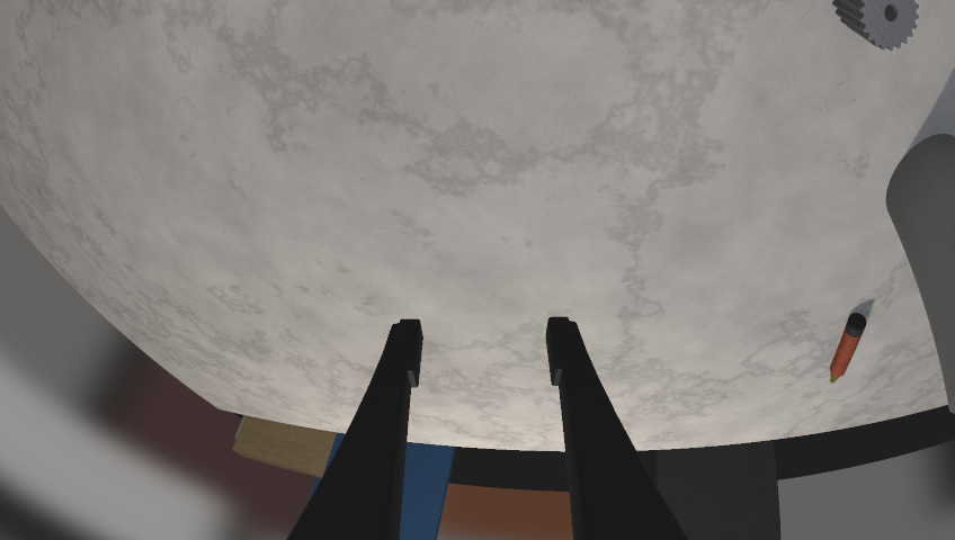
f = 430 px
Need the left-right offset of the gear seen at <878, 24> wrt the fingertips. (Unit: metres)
0.134 right
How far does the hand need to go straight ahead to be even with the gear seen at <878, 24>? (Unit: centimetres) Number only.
3.5
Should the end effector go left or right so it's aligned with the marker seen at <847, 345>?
right
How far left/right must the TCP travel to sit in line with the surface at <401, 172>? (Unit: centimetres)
3.9 left
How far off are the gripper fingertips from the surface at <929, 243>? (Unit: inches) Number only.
7.6
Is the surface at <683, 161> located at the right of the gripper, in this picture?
Yep
